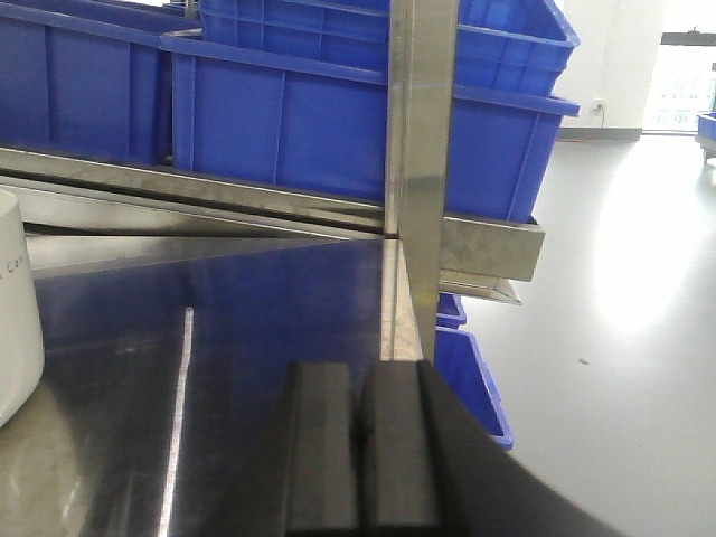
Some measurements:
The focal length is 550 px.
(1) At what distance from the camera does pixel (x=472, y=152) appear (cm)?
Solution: 60.9 cm
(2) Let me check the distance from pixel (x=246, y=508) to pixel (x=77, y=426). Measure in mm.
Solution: 281 mm
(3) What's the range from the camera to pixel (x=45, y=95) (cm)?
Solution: 65.5 cm
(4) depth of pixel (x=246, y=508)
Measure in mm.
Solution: 73 mm
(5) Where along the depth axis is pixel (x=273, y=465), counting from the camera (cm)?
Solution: 8.3 cm
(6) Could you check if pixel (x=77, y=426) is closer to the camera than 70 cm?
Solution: yes
